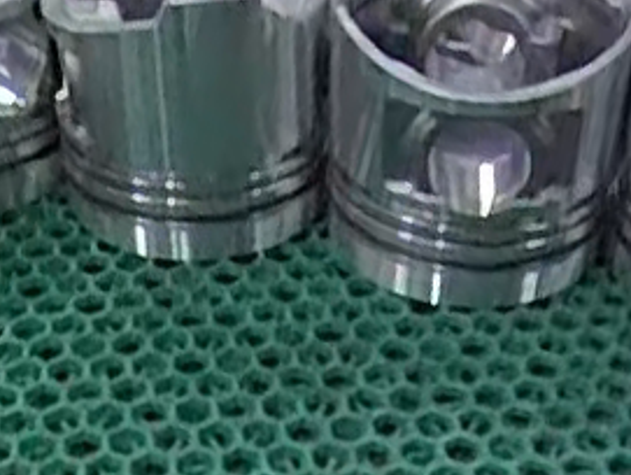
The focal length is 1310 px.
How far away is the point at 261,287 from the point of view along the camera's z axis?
0.404 meters

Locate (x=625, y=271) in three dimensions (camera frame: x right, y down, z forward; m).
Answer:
(0.095, 0.010, 0.402)

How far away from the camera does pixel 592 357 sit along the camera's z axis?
1.257 ft

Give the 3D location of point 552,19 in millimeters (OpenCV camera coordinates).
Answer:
(75, -68, 416)

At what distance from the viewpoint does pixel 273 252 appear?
420 millimetres

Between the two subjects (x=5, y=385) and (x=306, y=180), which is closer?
(x=5, y=385)

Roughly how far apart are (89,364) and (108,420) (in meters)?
0.025

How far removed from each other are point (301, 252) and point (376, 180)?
4.3cm

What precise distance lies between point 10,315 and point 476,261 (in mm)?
141

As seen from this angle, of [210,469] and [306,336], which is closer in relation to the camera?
[210,469]

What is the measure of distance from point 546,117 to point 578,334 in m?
0.071

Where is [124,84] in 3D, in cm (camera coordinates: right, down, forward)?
(-5.7, -4.5, 39.4)

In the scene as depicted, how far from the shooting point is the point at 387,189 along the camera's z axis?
386 mm

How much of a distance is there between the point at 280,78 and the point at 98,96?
0.055 m

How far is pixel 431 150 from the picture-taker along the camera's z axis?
372 mm

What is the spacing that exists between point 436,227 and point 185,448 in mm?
99

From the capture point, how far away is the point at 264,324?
39.2 centimetres

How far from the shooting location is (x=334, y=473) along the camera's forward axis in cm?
34.4

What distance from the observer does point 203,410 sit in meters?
0.362

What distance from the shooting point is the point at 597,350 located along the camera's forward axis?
1.266 ft

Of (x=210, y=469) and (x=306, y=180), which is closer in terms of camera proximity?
(x=210, y=469)
